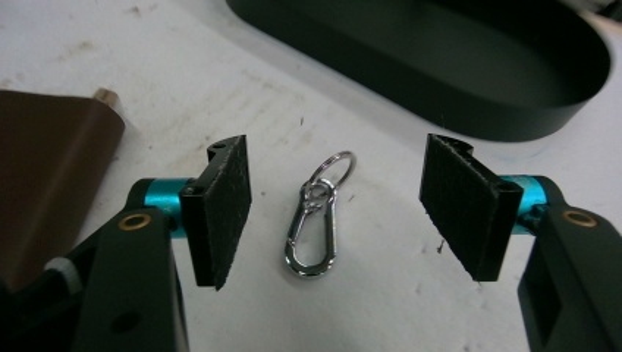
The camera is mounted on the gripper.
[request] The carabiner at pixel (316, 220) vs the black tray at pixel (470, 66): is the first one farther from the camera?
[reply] no
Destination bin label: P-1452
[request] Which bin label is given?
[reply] P-1452
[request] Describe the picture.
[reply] A gripper's two black jaws are on either side of a small silver clip with a ring on a scuffed white surface, with a dark tray behind it and a brown object at the left.
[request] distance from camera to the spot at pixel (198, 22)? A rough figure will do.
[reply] 24 centimetres
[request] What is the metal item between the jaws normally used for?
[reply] Clipping things together
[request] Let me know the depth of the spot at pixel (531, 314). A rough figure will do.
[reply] 7 centimetres
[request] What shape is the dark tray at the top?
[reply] It is a long shape with rounded ends.
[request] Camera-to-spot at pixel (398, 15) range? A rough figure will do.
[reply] 26 centimetres
